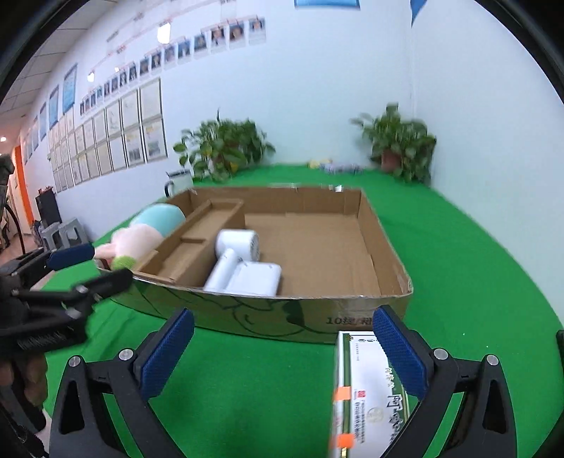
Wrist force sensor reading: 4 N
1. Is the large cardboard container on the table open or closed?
Open at the top
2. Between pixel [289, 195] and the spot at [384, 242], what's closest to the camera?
the spot at [384, 242]
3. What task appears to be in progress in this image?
The robot appears to be handling or packing items around a cardboard box on a table.
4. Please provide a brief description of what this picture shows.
The picture shows robotic grippers around a green-topped table that holds an open cardboard box with white items in it, with potted plants and a wall of framed documents in the background.
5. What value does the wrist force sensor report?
The wrist force sensor reports a force of 4 N.
